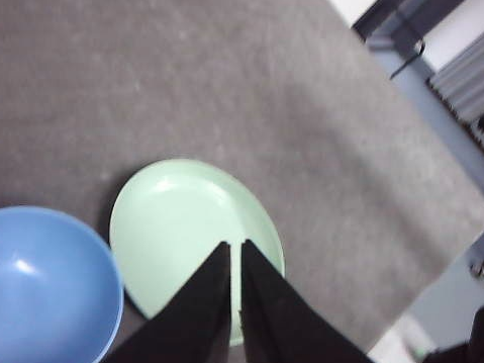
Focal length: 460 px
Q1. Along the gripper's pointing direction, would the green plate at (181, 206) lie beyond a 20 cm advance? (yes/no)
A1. yes

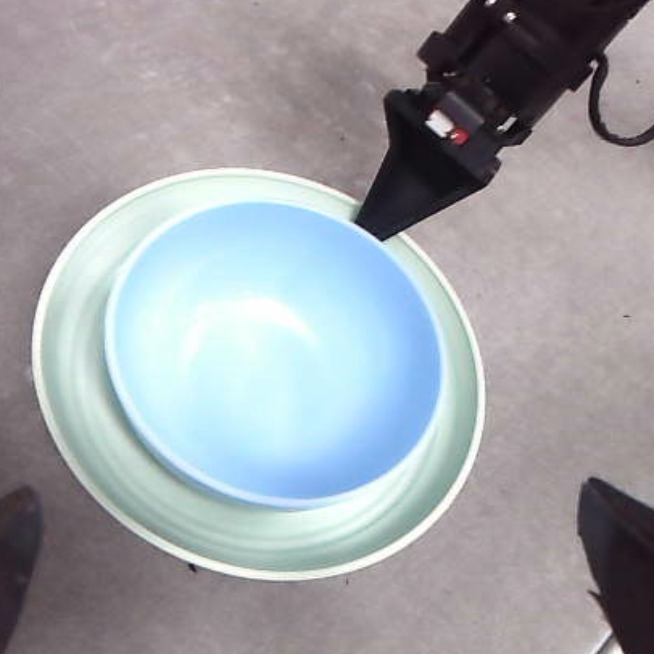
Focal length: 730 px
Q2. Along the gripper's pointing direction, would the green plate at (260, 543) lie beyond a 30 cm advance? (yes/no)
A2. no

